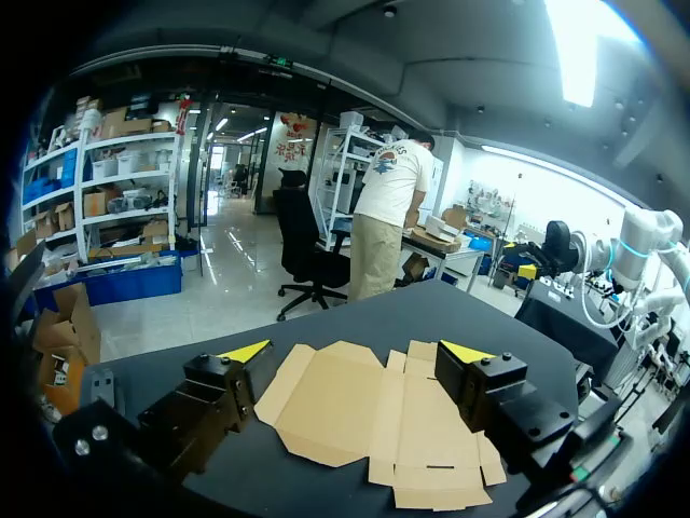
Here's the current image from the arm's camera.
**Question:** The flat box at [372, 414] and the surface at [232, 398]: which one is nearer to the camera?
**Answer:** the surface at [232, 398]

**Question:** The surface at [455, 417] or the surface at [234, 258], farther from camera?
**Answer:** the surface at [234, 258]

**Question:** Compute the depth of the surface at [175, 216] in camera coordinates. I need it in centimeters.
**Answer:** 169.7 cm

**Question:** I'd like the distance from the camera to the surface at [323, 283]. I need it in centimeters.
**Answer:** 160.3 cm

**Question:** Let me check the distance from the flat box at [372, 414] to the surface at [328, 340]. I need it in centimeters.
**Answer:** 19.6 cm

